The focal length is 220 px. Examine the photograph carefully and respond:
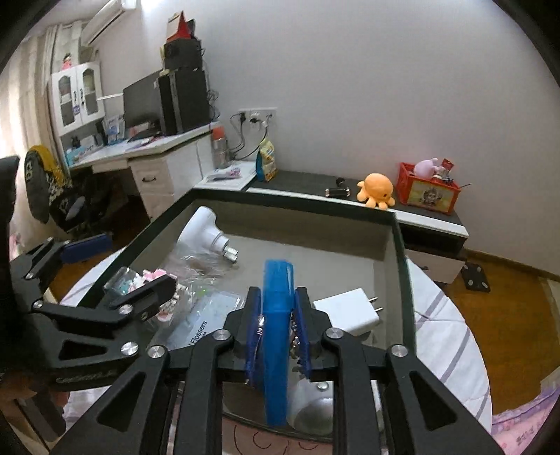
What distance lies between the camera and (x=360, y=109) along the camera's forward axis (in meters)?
0.914

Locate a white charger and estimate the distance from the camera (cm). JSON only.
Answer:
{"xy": [347, 312], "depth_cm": 16.6}

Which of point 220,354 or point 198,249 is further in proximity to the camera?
point 198,249

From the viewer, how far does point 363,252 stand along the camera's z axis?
0.814ft

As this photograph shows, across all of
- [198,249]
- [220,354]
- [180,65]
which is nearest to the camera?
[220,354]

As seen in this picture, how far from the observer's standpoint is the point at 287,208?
26.5cm

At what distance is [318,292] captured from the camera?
0.693ft

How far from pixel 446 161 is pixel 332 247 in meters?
1.164

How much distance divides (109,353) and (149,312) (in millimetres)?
40

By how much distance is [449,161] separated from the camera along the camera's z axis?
87.0cm

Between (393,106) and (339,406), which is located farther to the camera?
(393,106)

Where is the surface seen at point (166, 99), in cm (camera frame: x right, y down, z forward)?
(-56.7, -73.1, 84.3)

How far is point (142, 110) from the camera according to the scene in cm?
109.9

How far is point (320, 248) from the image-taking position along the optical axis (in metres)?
0.261

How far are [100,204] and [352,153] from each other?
1875mm

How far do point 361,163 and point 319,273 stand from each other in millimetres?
1077

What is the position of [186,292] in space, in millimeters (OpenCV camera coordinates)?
(-76, 45, 170)

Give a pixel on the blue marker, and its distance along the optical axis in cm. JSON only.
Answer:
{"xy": [277, 336], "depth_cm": 9.5}

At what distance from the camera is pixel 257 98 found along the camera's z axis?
1.044 m

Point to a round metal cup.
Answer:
(312,408)
